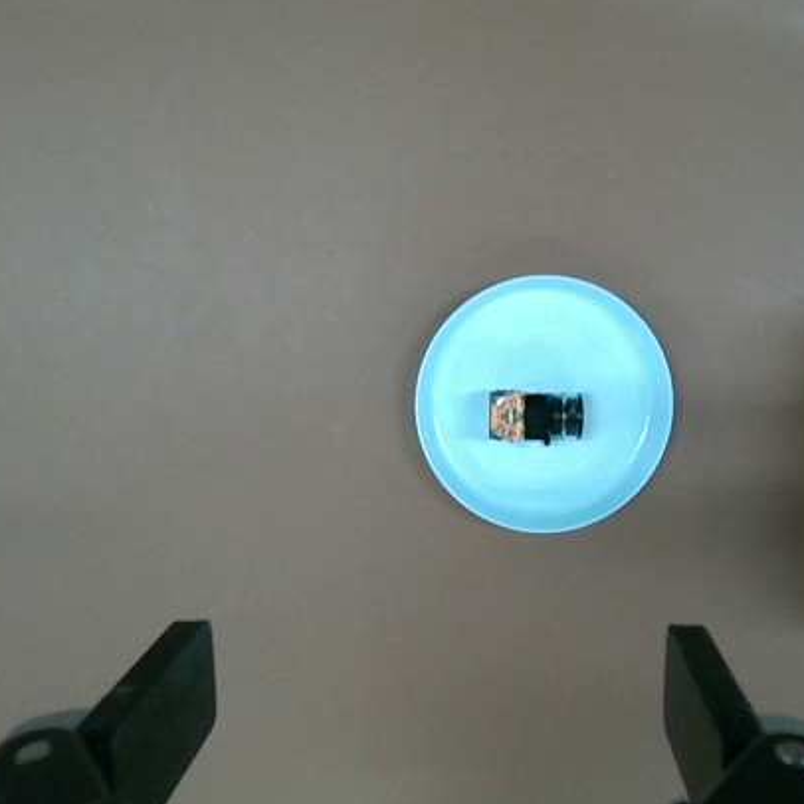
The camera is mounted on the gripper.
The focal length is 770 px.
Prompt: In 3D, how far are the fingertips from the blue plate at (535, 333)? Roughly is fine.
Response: 41 centimetres

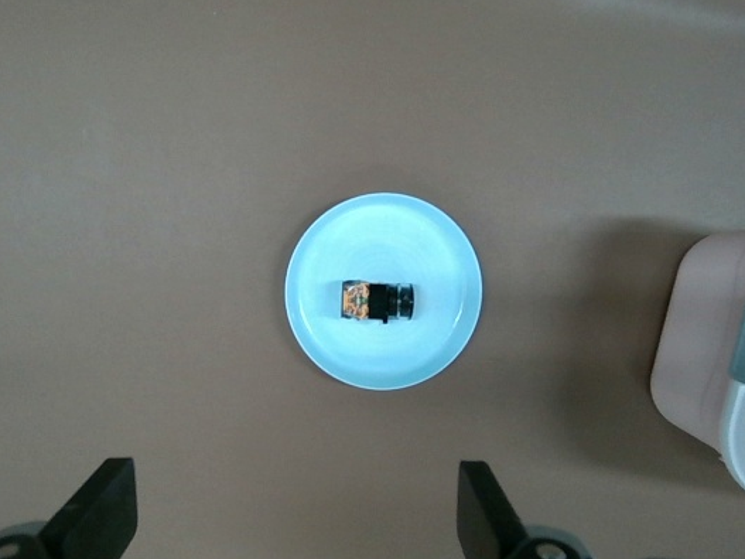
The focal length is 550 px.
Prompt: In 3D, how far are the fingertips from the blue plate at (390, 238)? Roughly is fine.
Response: 38 centimetres

